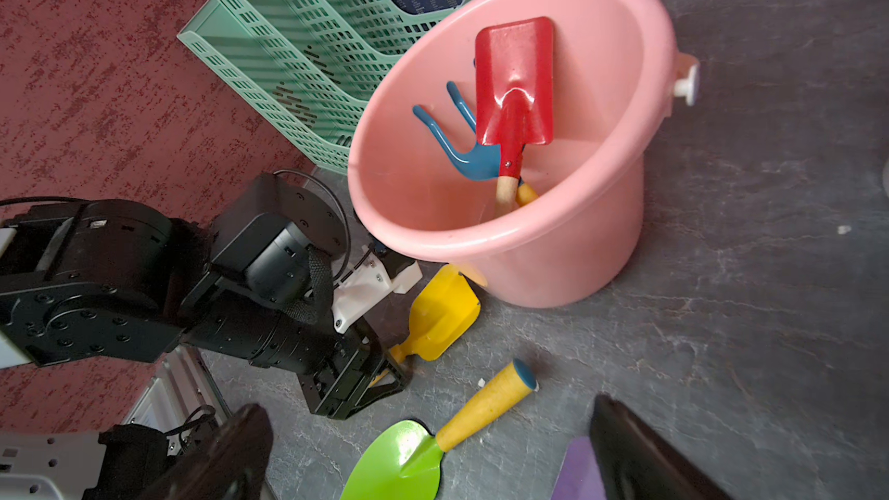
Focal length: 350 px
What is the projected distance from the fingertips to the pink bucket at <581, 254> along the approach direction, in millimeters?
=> It's 133mm.
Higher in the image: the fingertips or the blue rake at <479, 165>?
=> In the image, the blue rake at <479, 165> appears higher than the fingertips.
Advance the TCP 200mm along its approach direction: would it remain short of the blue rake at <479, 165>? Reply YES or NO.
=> YES.
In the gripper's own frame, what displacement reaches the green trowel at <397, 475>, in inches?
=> Shift 1.1in to the left, 9.9in down and 5.1in forward.
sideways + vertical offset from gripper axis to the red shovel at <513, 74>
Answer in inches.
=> To center the red shovel at <513, 74> on the tool axis, the gripper moves 2.7in to the right and 2.4in up.
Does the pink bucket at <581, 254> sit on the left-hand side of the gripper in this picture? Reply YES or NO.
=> NO.
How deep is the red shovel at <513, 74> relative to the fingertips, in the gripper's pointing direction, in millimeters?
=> It's 246mm.
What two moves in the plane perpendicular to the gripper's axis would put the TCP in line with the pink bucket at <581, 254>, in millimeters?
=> The alignment correction needed for the pink bucket at <581, 254> in the gripper frame is 99mm to the right and 30mm down.
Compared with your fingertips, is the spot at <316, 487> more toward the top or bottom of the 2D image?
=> The spot at <316, 487> is closer to the bottom edge than the fingertips.
